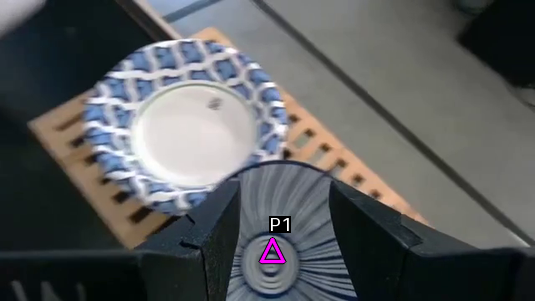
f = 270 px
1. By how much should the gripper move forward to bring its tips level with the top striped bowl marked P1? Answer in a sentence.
The forward offset of the top striped bowl marked P1 from the gripper's fingertips along the approach axis is 2.2 in.
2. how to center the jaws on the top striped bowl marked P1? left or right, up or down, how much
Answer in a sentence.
Lining up the fingers on the top striped bowl marked P1 means moving them 0.3 in to the left and 3.0 in down.
